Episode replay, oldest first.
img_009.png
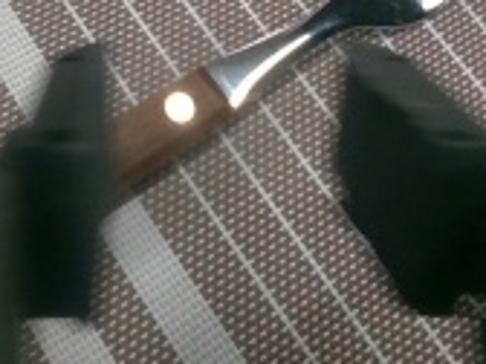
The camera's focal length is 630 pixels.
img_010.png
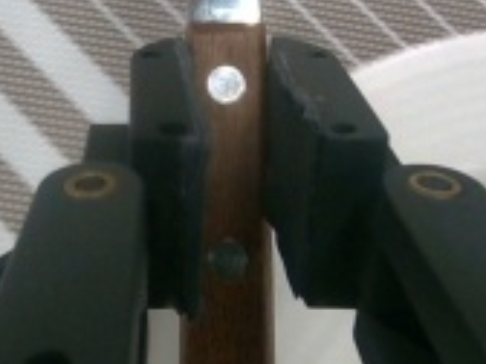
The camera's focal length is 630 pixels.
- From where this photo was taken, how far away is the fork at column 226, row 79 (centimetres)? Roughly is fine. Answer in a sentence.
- The fork at column 226, row 79 appears at a camera distance of 10 cm.
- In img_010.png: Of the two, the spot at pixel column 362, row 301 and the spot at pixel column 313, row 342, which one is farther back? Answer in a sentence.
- Of the spot at pixel column 362, row 301 and the spot at pixel column 313, row 342, the one sitting further away is the spot at pixel column 313, row 342.
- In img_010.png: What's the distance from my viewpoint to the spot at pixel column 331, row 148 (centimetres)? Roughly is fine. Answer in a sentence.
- The distance from the camera to the spot at pixel column 331, row 148 comes out to 8 cm.
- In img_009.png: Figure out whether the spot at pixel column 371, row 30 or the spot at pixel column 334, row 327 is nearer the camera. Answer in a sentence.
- Comparing how far the spot at pixel column 334, row 327 and the spot at pixel column 371, row 30 are from the camera, the nearer is the spot at pixel column 334, row 327.
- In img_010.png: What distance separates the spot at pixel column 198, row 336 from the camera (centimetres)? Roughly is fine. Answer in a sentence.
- From where the picture was taken, the spot at pixel column 198, row 336 is about 10 cm away.
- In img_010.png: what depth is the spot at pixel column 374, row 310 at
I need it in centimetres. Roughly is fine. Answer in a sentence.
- Relative to the camera, the spot at pixel column 374, row 310 sits at a depth of 8 cm.
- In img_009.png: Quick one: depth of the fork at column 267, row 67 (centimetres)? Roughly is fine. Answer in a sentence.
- The range from the camera to the fork at column 267, row 67 is 15 cm.
